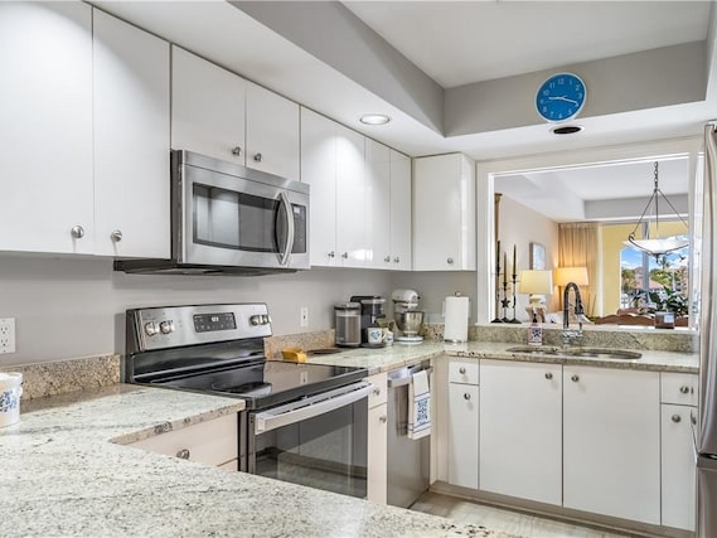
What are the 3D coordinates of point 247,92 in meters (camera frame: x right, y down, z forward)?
(-0.45, -0.71, 2.24)

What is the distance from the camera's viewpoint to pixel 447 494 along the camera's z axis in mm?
3116

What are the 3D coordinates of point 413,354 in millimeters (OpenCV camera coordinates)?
(295, 456, 2937)

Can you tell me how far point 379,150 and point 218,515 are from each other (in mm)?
2632

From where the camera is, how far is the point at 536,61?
107 inches

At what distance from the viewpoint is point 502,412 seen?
2.95 m

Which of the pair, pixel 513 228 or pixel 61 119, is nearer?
pixel 61 119

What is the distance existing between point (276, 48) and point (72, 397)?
1358mm

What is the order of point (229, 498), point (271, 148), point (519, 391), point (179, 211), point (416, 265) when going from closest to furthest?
point (229, 498), point (179, 211), point (271, 148), point (519, 391), point (416, 265)

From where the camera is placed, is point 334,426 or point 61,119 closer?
point 61,119

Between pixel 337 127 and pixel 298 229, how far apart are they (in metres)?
0.69

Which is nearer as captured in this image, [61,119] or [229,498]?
[229,498]

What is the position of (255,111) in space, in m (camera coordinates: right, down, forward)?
(-0.42, -0.65, 2.27)

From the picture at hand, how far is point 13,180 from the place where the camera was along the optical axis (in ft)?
4.70

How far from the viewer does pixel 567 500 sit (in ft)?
9.13

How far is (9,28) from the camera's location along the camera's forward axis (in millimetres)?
1430

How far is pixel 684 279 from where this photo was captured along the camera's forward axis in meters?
6.31

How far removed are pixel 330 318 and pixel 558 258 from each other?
20.1ft

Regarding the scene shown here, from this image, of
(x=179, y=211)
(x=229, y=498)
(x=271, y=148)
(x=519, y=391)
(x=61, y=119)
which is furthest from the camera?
(x=519, y=391)

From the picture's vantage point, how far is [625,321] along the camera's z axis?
4.89 meters

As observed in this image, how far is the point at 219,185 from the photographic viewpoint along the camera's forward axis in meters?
2.02

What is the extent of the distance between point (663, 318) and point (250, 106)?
2629mm

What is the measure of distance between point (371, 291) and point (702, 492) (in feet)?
7.26
